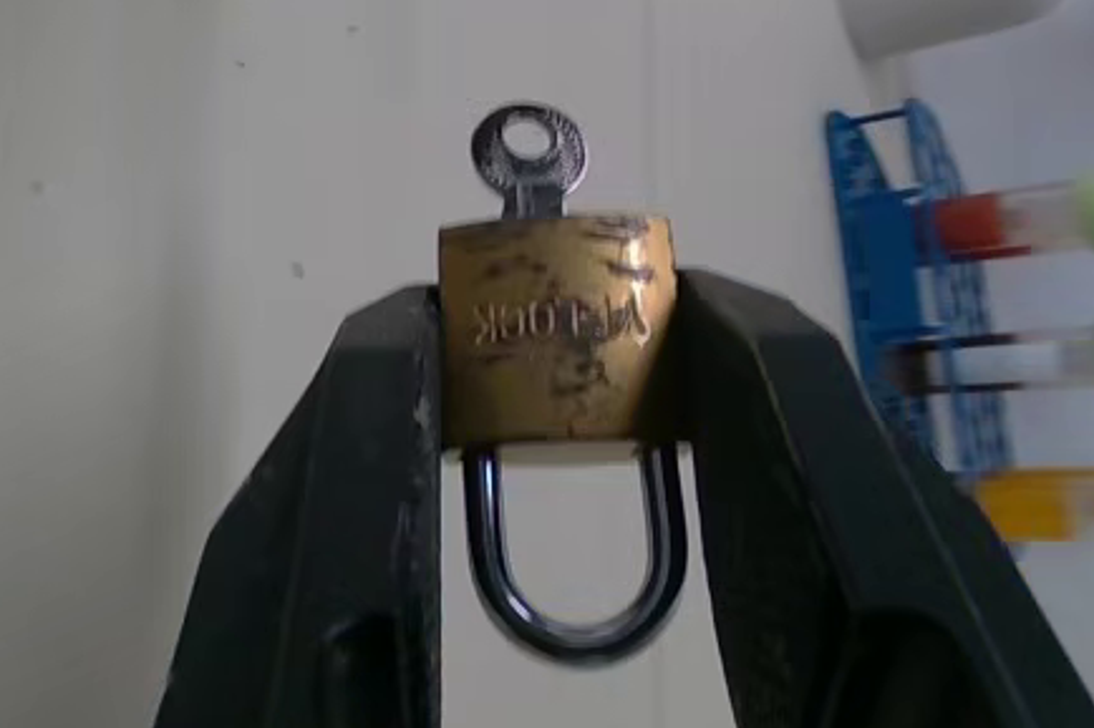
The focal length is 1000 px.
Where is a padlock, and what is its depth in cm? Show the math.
Pixel: (553, 301)
Edges: (549, 108), (570, 661)
Apparent span = √((570 − 549)² + (661 − 108)²) = 553 px
Physical span ≈ 5.5 cm
Depth = focal length × physical span ÷ apparent span = 1000 × 5.5 ÷ 553 = 9.9 cm
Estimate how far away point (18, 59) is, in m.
0.155
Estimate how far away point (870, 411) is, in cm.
7.0
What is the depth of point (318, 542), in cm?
6.4
